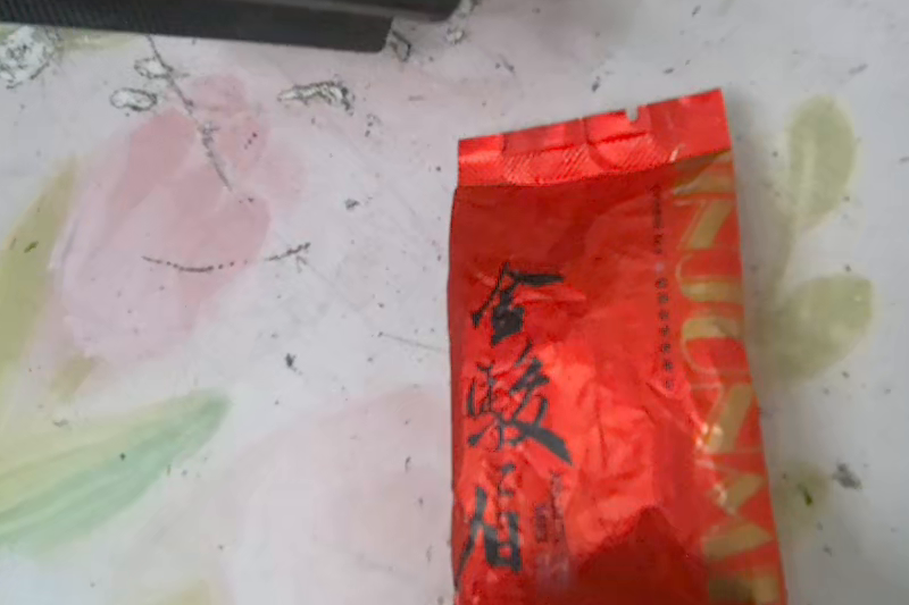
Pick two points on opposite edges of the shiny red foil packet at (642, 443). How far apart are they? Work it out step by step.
Actual size ≈ 4.9 cm
Edge pixels: (453, 467), (762, 428)
Size in pixels = √((762 - 453)² + (467 - 428)²) = 311 px
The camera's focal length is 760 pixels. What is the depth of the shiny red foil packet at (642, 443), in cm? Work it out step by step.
Depth = focal length × actual size / size in pixels = 760 × 4.9 / 311 = 12.0 cm
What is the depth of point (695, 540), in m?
0.11
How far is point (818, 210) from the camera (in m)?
0.14
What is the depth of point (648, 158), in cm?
13.6
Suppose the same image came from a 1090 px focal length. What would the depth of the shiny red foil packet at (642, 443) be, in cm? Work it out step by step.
Depth = focal length × actual size / size in pixels = 1090 × 4.9 / 311 = 17.2 cm
